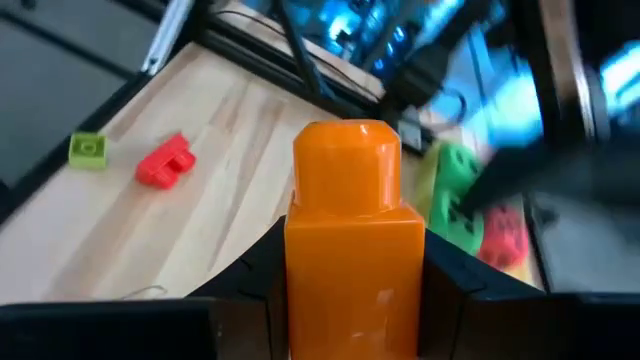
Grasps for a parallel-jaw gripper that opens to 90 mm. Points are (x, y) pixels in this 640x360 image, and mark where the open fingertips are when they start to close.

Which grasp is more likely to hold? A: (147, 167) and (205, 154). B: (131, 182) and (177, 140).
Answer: B

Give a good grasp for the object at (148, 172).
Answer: [[150, 146], [204, 174]]

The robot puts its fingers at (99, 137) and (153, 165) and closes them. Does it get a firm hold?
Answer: No

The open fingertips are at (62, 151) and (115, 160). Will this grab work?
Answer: Yes

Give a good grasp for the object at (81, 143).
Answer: [[60, 153], [118, 156]]

